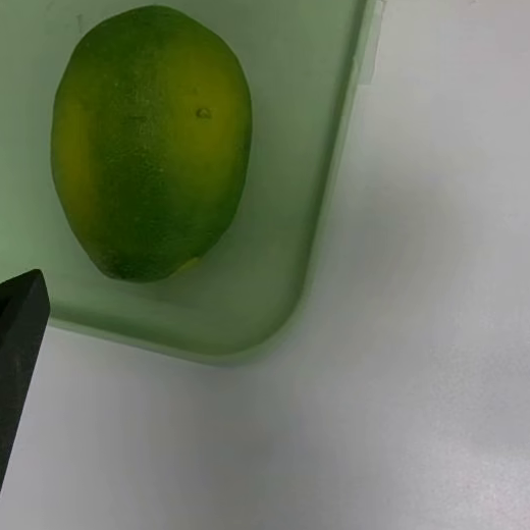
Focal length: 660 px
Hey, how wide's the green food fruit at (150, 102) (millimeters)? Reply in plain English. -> Best guess: 58 millimeters.
